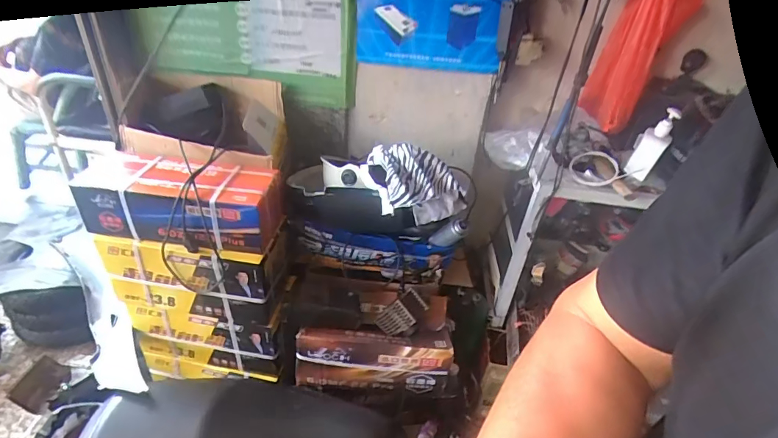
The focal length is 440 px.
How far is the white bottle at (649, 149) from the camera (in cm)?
105.3
